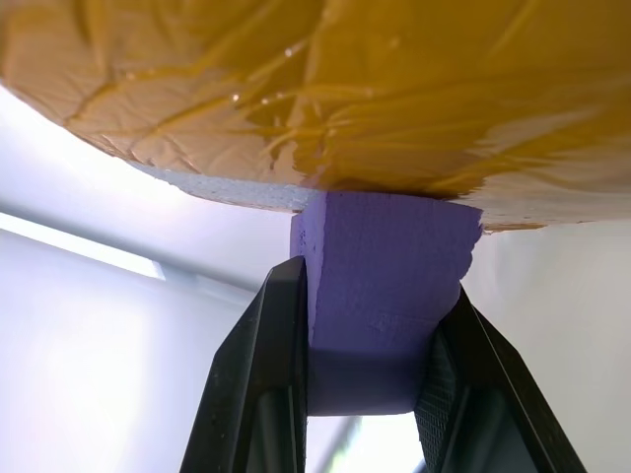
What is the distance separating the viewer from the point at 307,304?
0.07 meters

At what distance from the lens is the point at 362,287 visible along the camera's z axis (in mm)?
65

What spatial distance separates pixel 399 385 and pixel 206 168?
5.3 centimetres

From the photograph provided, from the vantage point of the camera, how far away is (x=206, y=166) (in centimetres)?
6.4

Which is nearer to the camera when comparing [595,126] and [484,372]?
[595,126]

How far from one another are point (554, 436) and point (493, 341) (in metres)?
0.02

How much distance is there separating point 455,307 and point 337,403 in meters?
0.03

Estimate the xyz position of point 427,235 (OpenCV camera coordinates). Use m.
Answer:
(0.018, 0.000, 0.062)

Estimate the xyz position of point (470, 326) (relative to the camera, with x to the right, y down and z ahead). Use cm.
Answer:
(2.7, 1.6, 6.9)

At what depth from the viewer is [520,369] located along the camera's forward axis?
65 millimetres

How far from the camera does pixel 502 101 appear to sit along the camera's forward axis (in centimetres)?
3.7

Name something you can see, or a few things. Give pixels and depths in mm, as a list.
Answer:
- purple block handle (385,297): 66 mm

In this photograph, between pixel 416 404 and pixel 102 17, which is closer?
pixel 102 17

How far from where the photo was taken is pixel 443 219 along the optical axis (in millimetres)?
62

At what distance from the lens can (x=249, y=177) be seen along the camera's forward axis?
0.216 ft

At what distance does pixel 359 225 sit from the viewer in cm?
6.2
